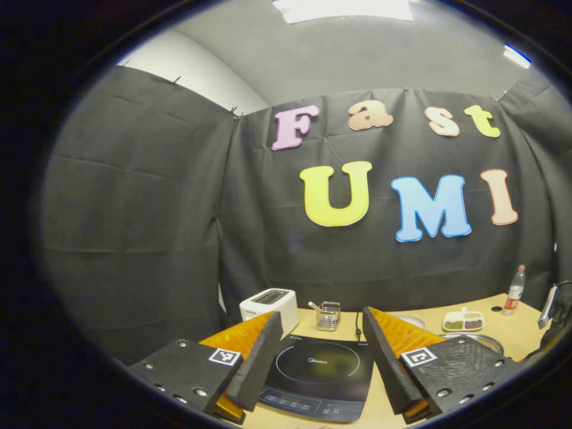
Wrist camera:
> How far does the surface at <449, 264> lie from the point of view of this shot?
58.3 centimeters.
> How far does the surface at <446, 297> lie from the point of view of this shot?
55.5 centimeters.
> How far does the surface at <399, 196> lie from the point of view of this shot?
72.9 centimeters.
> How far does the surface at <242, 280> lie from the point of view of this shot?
97.1 centimeters.
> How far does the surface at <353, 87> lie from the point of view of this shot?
180.3 centimeters.
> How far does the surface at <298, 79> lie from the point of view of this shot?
185.4 centimeters.
